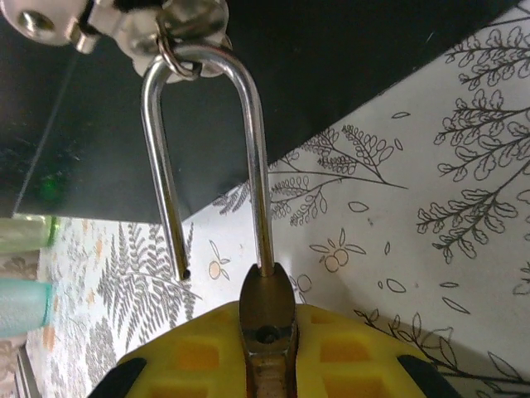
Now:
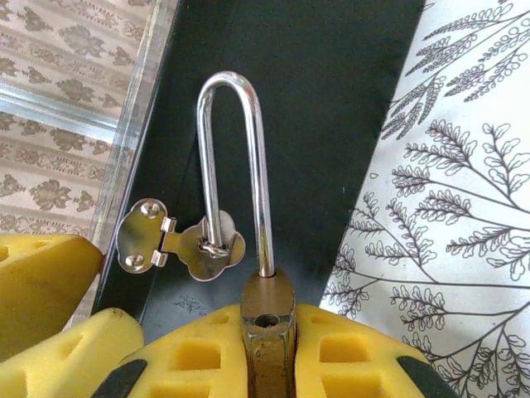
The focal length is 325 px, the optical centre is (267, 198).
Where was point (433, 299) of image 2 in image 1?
[523, 40]
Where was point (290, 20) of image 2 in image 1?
out of view
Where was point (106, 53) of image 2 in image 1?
out of view
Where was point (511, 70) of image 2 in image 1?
out of view
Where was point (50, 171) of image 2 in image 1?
out of view
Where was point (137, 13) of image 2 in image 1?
out of view
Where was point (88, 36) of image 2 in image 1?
out of view
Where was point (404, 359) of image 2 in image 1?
on the gripper
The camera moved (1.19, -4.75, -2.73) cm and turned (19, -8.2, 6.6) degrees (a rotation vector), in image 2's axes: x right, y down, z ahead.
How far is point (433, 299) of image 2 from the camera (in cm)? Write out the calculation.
In image 1: (523, 40)
Lens distortion: small
Corrected for the turn = (523, 40) rotated by (-19, 8.2, -6.6) degrees = (556, 118)
Disparity in y = 118 - 299 = -181 px
Pixels from centre = 118 - 198 = -80 px
Depth = (focal length * move down - pixels from centre * move ahead) / disparity = (325 * (-4.75) - (-80) * (-2.73)) / (-181) = (-1543.75 - 218.4) / (-181) = -1762.15 / (-181) = 9.7 cm
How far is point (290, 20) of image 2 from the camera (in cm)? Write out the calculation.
In image 1: out of view, so can't triangulate
Depth ~ 10.0 cm
